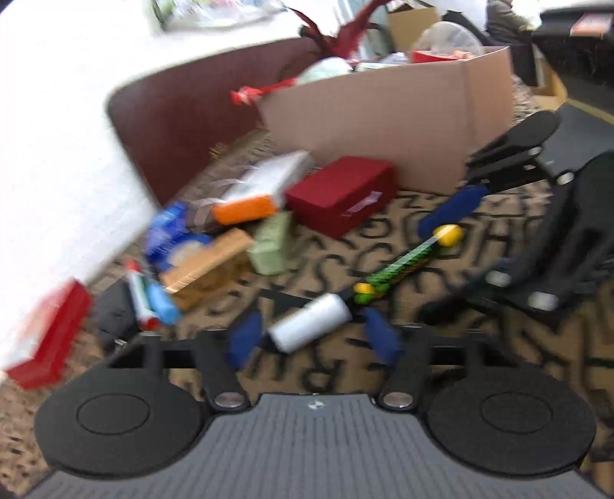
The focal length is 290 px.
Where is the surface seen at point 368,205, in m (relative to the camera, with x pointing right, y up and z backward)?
(0.046, 0.040, -0.231)

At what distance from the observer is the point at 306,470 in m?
0.041

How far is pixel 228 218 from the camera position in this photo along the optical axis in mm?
263

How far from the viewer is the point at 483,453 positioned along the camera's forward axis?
3.9cm

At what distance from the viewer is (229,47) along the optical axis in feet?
1.504

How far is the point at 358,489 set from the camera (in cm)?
3.7

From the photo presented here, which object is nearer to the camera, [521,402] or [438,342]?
[521,402]

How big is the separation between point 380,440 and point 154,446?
46 millimetres

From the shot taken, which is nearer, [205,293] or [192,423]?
[192,423]

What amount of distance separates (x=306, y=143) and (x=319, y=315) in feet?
0.750

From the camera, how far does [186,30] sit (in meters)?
0.364

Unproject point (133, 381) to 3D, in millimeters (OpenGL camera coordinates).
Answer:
(-47, -34, -59)

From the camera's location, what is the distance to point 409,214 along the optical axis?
0.221m

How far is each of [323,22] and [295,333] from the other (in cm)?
117.6

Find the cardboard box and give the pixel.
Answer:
(384, 126)

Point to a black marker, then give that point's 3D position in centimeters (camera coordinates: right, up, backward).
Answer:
[368,284], at (3.1, -1.7, -15.6)

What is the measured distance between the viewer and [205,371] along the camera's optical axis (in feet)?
0.242

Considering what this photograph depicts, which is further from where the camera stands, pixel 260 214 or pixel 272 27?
pixel 272 27

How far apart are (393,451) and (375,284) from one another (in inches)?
4.52
